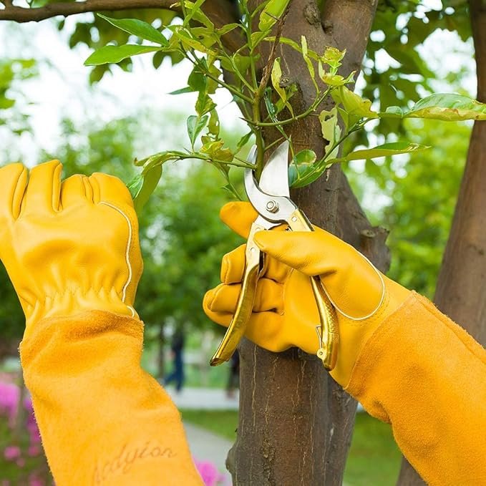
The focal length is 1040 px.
**Question:** Say the depth of the point at [31, 255].
**Answer:** About 84.1 cm

**Question:** how far apart the leather gardening glove at [295, 290] and the pruning shears at [266, 220]
**Answer:** About 7.2 cm

**Question:** How long would a straight line from the point at [30, 339] to the gold shear handle at [321, 302] be?
**Answer:** About 24.9 cm

